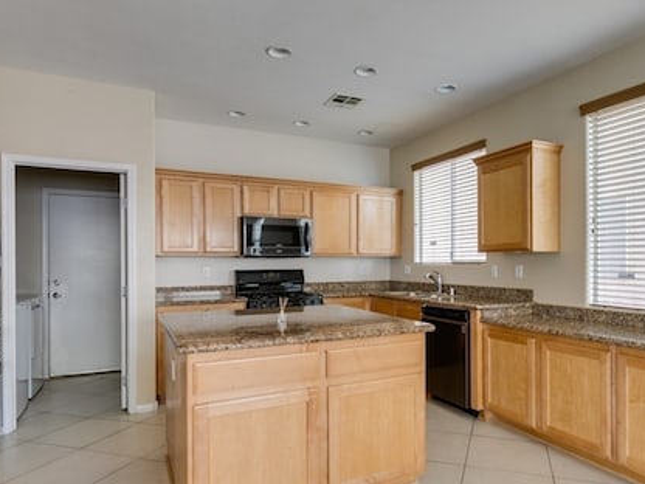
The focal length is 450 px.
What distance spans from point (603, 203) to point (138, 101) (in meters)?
3.91

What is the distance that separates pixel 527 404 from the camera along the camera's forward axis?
311cm

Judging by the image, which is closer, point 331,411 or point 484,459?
point 331,411

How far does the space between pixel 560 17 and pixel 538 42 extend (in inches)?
13.0

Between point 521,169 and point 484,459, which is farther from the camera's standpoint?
point 521,169

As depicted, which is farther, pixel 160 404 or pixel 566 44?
pixel 160 404

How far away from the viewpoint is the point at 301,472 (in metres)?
2.21

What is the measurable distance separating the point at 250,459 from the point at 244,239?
3.00 m

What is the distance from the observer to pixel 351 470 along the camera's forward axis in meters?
2.32

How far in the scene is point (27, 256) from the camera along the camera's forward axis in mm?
5180

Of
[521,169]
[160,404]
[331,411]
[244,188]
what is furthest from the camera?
[244,188]

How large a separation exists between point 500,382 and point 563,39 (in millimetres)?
2509

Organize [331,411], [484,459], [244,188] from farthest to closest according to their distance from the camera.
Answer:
1. [244,188]
2. [484,459]
3. [331,411]

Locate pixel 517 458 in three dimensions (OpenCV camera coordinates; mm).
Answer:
(1293, 1433, 2833)

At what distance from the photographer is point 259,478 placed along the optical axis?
2.13 m

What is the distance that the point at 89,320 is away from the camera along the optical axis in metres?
5.47

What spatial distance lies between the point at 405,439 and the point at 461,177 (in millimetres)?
3147

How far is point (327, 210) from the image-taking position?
17.8 ft

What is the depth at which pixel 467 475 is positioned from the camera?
2636 mm

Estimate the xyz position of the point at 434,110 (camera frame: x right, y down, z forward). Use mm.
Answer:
(1151, -1319, 4514)

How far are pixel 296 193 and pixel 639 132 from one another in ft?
11.1

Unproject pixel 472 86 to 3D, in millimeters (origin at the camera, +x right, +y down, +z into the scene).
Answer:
(1300, -1338, 3822)

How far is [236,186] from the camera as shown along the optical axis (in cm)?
494
